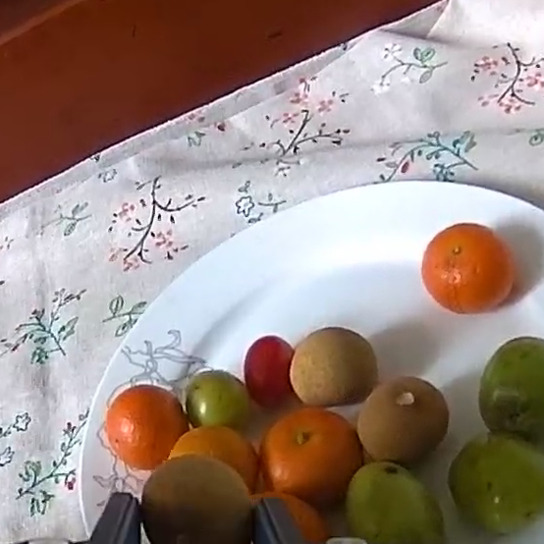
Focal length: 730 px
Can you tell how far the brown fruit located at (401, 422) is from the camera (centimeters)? ~21.0cm
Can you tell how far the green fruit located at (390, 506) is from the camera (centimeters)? ~19.4cm
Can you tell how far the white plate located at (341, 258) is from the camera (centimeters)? ~29.3cm
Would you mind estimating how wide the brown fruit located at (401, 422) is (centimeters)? ~2.8cm
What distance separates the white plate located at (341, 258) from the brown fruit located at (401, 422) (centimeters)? ~10.1cm
